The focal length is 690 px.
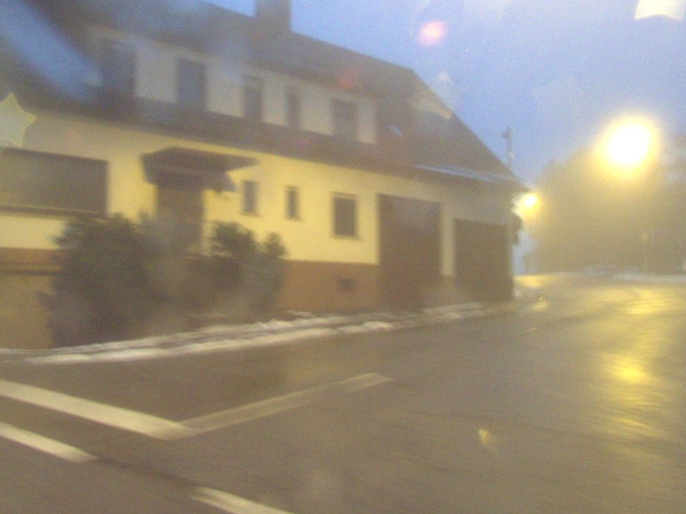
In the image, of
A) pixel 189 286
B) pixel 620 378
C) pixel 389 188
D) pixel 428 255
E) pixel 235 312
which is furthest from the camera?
pixel 428 255

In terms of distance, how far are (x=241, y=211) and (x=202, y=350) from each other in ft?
23.3

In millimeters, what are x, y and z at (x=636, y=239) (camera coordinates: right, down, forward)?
(19313, -1140, 51126)

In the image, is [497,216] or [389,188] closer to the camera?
[389,188]

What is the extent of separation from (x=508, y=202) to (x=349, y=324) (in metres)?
13.7

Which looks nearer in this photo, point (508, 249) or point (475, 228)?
point (475, 228)

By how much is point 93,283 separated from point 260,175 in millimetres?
6452

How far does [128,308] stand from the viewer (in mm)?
13547

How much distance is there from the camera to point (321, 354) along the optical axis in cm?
1162

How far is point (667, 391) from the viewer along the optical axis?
8.71m

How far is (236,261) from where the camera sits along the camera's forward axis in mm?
15504

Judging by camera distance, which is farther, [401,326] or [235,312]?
[401,326]

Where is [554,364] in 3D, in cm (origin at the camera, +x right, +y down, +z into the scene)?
(305, 154, 1101)

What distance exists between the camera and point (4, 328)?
45.0 ft

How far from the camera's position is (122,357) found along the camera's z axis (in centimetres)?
1066

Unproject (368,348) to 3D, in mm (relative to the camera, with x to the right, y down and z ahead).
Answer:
(418, 1574, 12662)

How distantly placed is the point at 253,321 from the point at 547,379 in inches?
302

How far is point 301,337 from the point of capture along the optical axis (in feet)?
47.3

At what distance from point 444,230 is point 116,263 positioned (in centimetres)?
1426

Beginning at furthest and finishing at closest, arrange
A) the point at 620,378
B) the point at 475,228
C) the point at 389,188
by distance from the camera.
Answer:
the point at 475,228 > the point at 389,188 > the point at 620,378

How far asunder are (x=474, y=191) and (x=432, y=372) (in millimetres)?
17416

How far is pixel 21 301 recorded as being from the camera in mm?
14013

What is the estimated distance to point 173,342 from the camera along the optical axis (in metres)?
13.0
